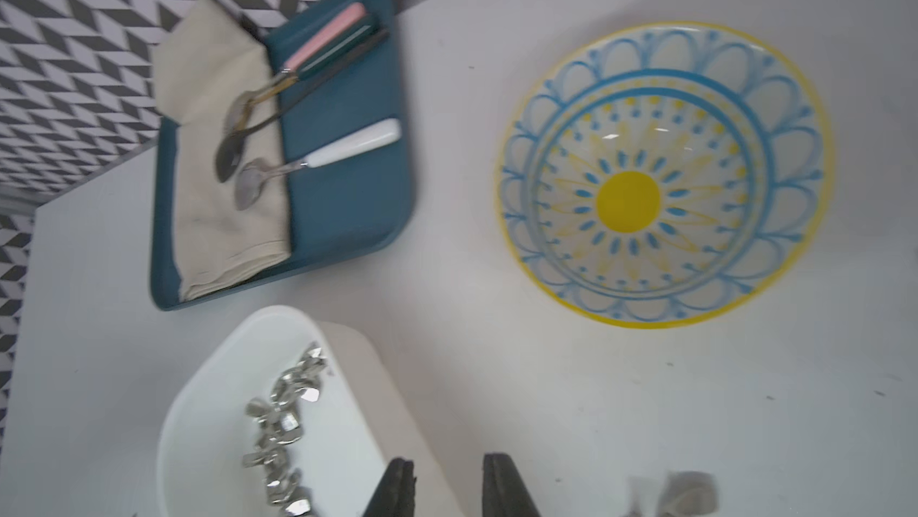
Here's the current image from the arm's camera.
<question>What's the approach-axis offset to the beige cloth located at [209, 61] from the fingertips in millimetres?</question>
<answer>Approximately 313 millimeters</answer>
<question>gripper to the patterned bowl located at [664, 178]: go left or go right?</question>
<answer>Right</answer>
<question>I need to point straight at the beige cloth located at [209, 61]. How much left/right, how much up/down in millimetres?</question>
<answer>Left: 195 millimeters, up: 89 millimeters</answer>
<question>If the end effector travels 200 millimeters straight along where it's pointed, does it stop short of the patterned bowl located at [664, 178]?</question>
<answer>No</answer>
